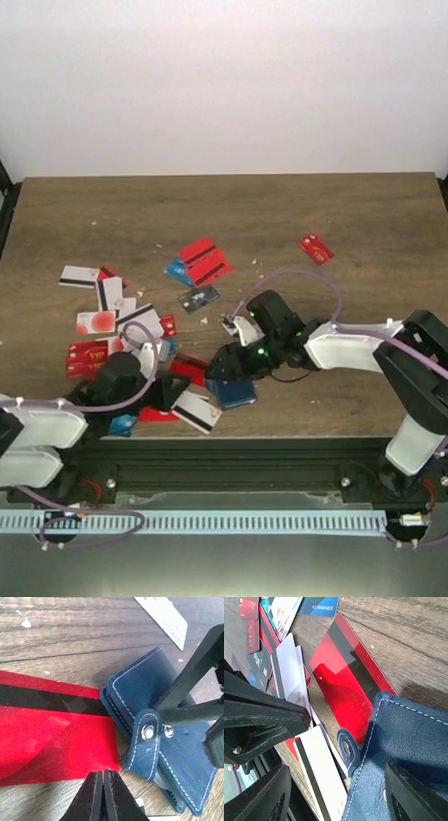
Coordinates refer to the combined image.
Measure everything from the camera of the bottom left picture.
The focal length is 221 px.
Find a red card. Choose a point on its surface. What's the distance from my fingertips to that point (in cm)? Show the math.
Where the fingertips would meet: pixel (103, 784), depth ~ 9.5 cm
Red card: pixel (32, 730), depth ~ 10.8 cm
Forward = object depth - fingertip depth = 10.8 - 9.5 = 1.3 cm
Right of the fingertips ~ -3.5 cm
Down from the fingertips ~ -2.2 cm
Total distance = sqrt(forward**2 + right**2 + down**2) = sqrt(1.3**2 + (-3.5)**2 + (-2.2)**2) = 4.3 cm
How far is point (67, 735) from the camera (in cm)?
11.9
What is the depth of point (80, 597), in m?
0.160
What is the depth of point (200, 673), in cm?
14.3
